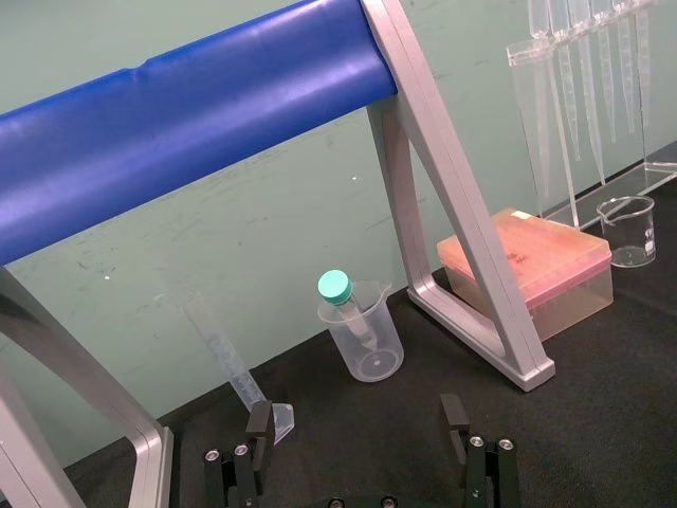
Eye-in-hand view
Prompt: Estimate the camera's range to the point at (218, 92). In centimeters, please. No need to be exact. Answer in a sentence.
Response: Seen from the camera, the point at (218, 92) lies at a depth of 24 cm.

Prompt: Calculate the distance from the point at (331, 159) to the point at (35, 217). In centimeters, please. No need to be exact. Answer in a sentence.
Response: The distance separating the point at (331, 159) and the point at (35, 217) is roughly 47 cm.

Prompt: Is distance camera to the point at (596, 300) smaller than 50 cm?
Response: yes

